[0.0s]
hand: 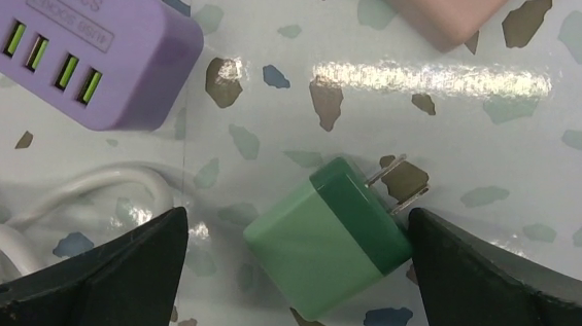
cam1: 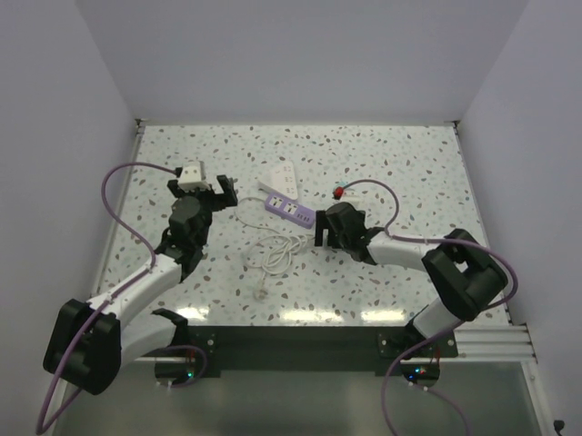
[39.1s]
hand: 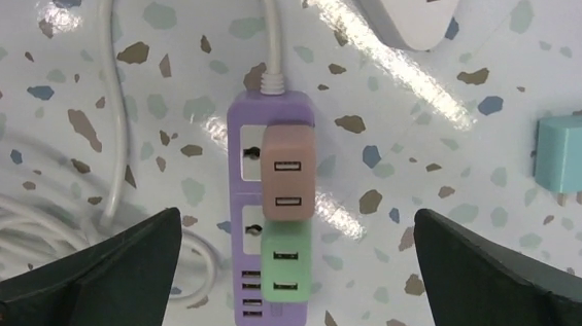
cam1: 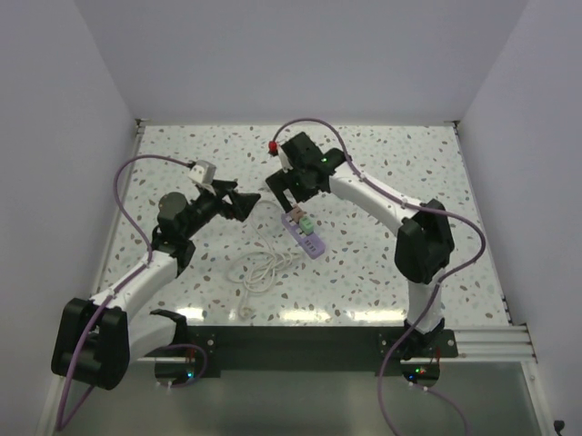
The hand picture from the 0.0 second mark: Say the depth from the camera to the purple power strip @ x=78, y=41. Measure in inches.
5.1 inches
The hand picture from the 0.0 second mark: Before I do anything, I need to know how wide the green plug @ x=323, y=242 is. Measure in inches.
1.7 inches
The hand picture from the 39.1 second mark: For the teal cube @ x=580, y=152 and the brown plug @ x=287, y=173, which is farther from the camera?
the teal cube
